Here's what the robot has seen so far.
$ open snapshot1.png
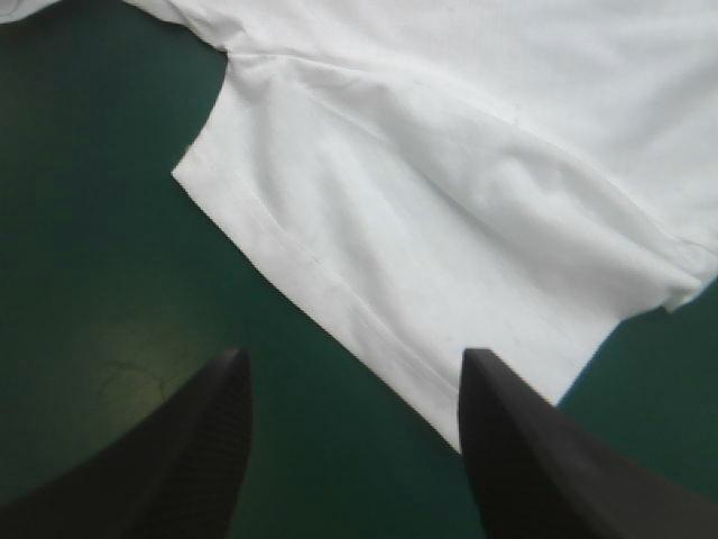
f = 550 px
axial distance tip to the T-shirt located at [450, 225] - 4.7 inches
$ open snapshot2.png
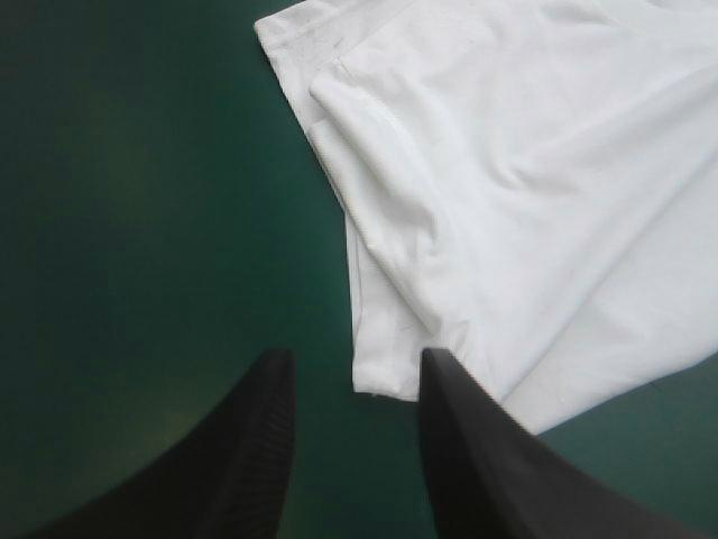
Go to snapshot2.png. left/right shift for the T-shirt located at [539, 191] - 4.5 inches right
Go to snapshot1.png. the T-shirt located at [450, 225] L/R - Right
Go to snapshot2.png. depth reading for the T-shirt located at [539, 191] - 13.5 inches
